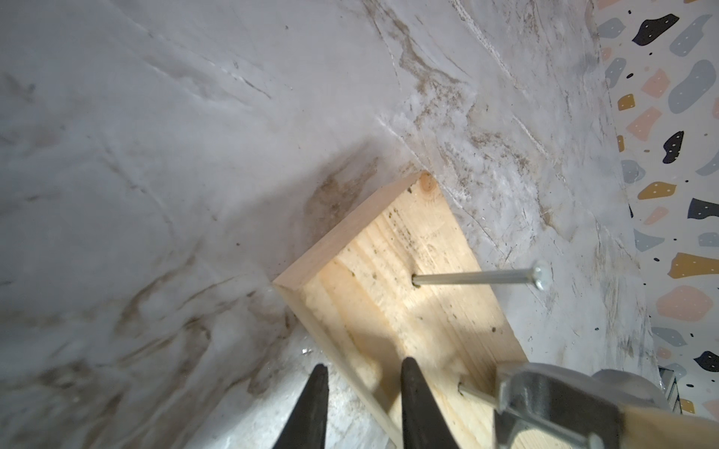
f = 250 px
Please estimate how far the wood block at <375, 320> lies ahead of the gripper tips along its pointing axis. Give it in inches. About 0.3 inches
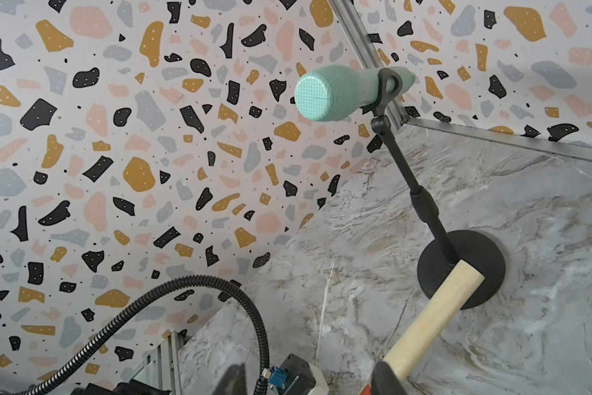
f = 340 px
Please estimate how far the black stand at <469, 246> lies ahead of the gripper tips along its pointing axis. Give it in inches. About 13.1 inches
